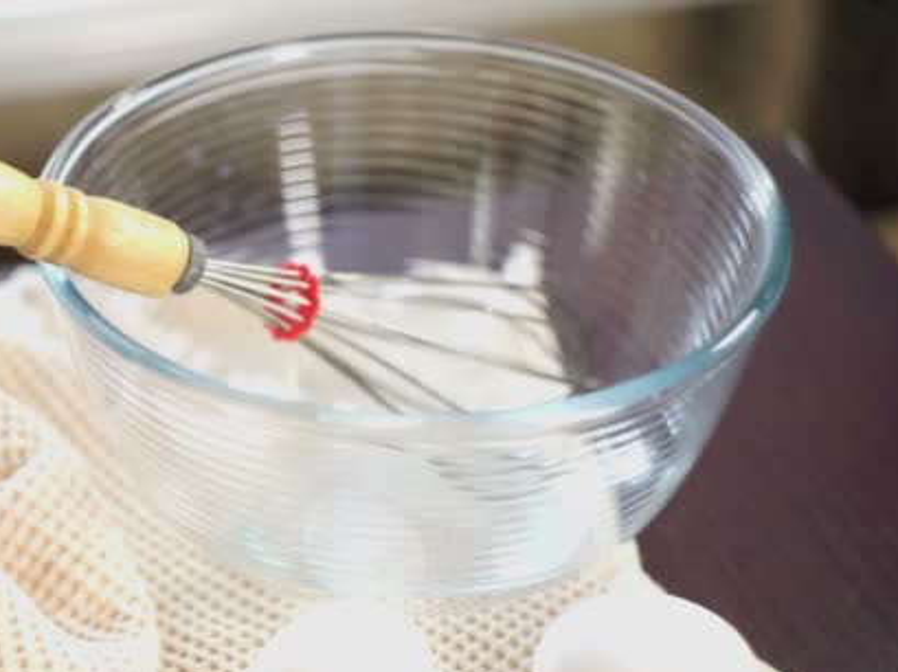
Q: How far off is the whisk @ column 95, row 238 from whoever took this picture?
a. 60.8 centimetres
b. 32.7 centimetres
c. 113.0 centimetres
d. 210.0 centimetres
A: a
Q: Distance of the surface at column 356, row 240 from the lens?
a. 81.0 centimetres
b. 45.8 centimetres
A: a
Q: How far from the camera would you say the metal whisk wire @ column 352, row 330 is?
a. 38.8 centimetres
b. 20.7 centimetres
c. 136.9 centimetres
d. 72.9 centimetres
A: d
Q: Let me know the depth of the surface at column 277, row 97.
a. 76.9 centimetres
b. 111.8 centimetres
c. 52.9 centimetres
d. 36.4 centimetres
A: a
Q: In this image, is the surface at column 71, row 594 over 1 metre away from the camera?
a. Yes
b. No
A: b
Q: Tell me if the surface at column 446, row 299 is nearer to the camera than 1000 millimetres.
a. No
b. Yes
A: b
